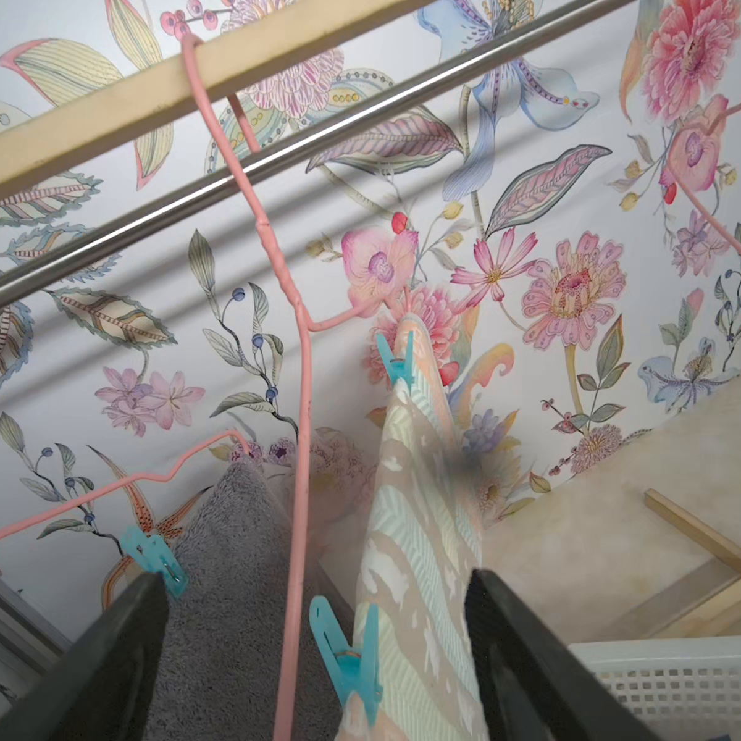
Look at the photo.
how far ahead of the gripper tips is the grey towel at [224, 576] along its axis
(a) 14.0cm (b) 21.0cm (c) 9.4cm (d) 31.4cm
a
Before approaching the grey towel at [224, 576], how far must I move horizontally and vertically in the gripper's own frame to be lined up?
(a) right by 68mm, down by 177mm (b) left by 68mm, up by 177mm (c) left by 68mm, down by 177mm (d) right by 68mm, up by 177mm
c
